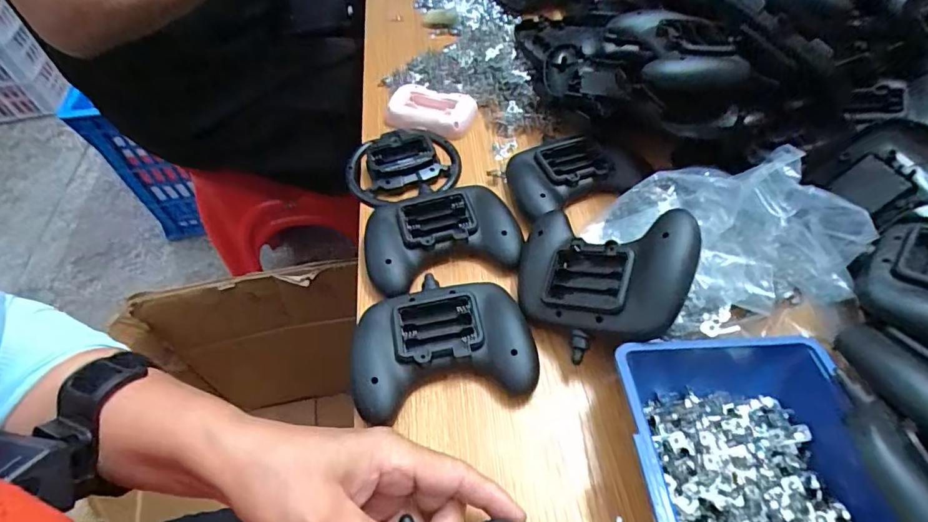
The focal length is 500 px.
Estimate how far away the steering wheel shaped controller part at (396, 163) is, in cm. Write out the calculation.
Opposite edges: (346, 178), (458, 152)
True size ≈ 10.3 cm
Apparent size = √((458 - 346)² + (178 - 152)²) = 115 px
Depth = focal length × true size / apparent size = 500 × 10.3 / 115 = 44.8 cm
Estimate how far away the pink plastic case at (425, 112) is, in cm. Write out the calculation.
Opposite edges: (388, 101), (474, 121)
True size ≈ 8.8 cm
Apparent size = √((474 - 388)² + (121 - 101)²) = 88 px
Depth = focal length × true size / apparent size = 500 × 8.8 / 88 = 50.0 cm
